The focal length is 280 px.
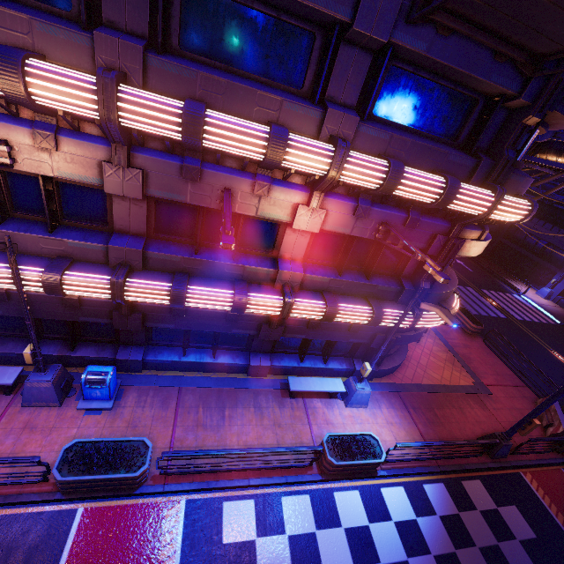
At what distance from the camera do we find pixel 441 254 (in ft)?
32.1

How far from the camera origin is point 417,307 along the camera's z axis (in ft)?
35.5

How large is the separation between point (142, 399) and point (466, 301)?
85.9 feet

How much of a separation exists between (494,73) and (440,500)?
13.4 m

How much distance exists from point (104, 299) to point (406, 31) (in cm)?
1082

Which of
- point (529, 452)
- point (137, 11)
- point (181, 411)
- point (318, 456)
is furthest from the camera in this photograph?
point (529, 452)

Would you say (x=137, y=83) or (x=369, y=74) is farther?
(x=369, y=74)

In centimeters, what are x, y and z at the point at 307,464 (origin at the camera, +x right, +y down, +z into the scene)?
(89, 624, 962)

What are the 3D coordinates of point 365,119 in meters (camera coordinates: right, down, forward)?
(2.17, -4.24, 7.36)

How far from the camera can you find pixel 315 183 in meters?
7.70

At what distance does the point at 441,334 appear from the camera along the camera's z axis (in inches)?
750

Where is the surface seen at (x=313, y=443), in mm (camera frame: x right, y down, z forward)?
(1154, 5967, 10406)

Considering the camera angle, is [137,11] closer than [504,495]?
Yes

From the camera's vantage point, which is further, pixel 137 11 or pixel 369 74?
pixel 369 74

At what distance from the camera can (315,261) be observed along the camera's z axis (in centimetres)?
1012

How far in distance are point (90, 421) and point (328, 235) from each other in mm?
9904

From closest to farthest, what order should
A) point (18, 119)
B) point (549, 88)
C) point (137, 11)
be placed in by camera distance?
point (137, 11)
point (18, 119)
point (549, 88)

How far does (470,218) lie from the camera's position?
8.87 metres

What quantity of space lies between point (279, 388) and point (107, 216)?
8.96m

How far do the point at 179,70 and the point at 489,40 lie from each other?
7.03 meters

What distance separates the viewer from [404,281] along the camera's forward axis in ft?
35.7

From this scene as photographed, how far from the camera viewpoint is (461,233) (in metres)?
9.89

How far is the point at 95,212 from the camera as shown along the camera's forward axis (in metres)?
8.14
